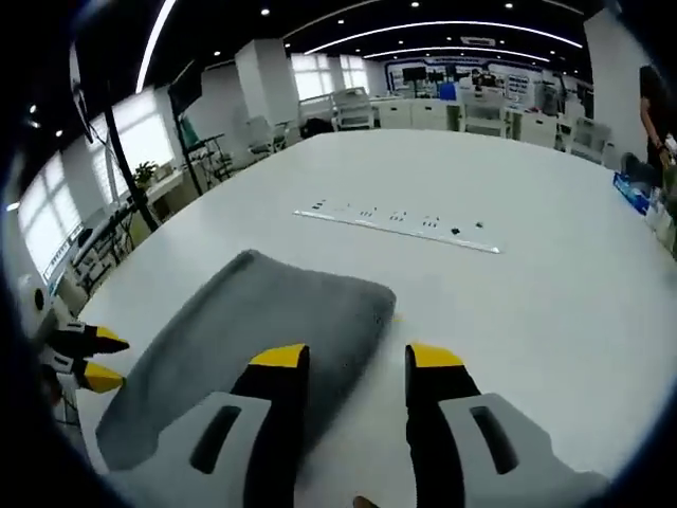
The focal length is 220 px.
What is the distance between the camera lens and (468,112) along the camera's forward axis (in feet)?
5.93

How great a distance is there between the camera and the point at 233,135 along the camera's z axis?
3841 millimetres

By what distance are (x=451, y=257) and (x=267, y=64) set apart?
4771 millimetres

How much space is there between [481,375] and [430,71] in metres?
6.47

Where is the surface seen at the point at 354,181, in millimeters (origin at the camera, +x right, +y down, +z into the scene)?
(8, -116, 387)

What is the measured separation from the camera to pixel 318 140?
2.631 feet

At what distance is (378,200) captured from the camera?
1.035 feet

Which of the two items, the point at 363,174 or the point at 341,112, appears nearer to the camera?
the point at 363,174

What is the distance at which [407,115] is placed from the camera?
2112 mm

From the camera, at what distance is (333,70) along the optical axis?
4795 millimetres

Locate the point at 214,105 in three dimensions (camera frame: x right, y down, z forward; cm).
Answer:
(-279.7, -291.1, 328.8)

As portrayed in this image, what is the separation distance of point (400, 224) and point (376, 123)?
8.570ft

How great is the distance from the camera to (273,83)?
3.26m

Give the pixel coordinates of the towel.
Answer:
[254,328]

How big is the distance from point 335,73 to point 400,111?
4.42 meters

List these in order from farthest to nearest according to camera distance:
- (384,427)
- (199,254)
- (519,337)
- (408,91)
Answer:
(408,91), (199,254), (519,337), (384,427)

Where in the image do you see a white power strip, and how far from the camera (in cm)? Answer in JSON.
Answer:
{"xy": [397, 227], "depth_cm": 25.7}

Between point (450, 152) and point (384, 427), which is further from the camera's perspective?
point (450, 152)

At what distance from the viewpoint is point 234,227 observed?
0.34 m
